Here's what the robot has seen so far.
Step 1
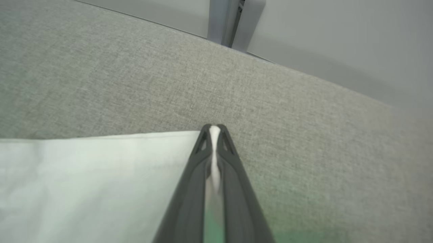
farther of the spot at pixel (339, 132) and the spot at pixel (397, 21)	The spot at pixel (397, 21)
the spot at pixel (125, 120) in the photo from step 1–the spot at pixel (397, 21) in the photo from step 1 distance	0.443 m
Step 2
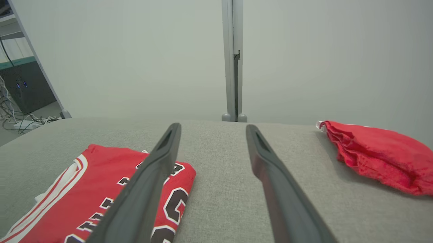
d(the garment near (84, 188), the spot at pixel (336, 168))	0.372 m
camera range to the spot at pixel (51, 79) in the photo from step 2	0.874 m
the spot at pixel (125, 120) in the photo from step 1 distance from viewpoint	0.113 m
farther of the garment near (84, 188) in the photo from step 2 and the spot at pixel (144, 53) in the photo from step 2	The spot at pixel (144, 53) in the photo from step 2
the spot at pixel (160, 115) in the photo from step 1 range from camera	0.118 m
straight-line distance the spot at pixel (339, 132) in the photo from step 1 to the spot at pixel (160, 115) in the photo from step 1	0.138 m
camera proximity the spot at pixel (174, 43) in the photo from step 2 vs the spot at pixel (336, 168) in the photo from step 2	The spot at pixel (336, 168) in the photo from step 2
